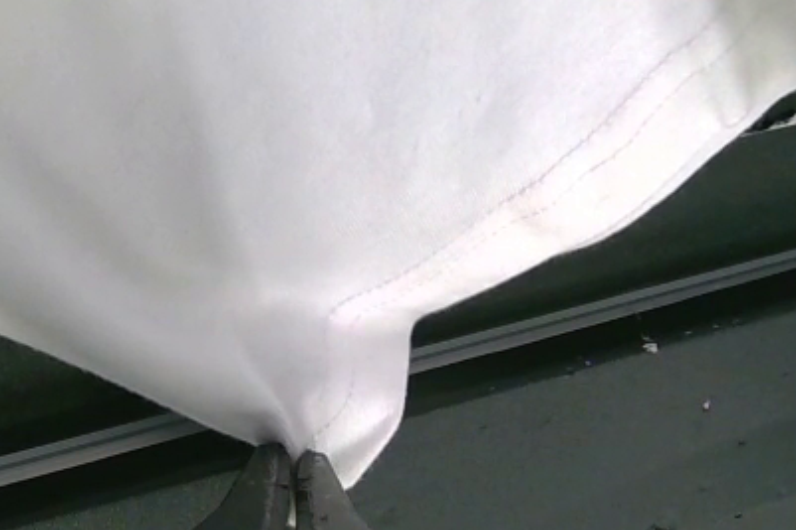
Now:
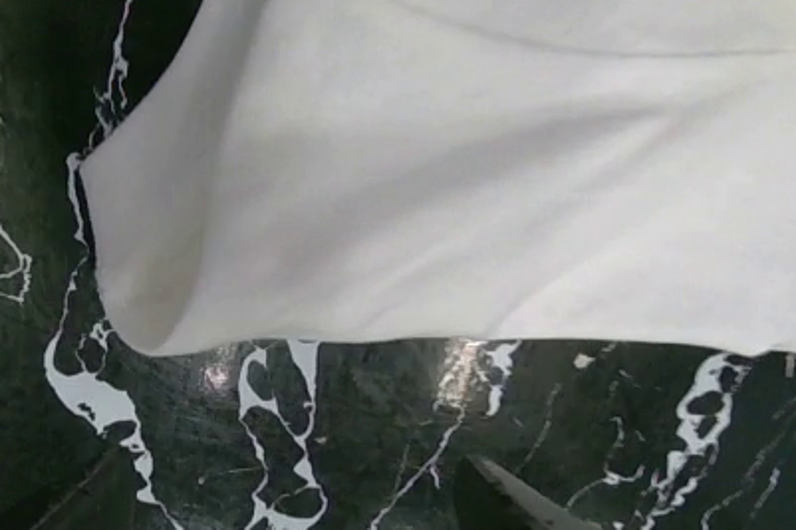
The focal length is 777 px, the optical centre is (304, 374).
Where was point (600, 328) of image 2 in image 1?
out of view
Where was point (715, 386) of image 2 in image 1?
out of view
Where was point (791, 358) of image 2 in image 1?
out of view
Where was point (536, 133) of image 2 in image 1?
out of view
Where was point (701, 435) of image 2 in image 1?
out of view
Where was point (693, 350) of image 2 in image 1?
out of view
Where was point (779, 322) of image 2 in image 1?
out of view
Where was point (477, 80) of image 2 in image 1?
out of view
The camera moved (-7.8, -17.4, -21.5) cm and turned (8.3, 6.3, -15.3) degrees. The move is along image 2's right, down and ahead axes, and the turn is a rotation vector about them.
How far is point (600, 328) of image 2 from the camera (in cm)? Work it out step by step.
In image 1: out of view, so can't triangulate
Depth ≈ 25.1 cm
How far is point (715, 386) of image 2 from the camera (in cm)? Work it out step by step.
In image 1: out of view, so can't triangulate
Depth ≈ 27.9 cm
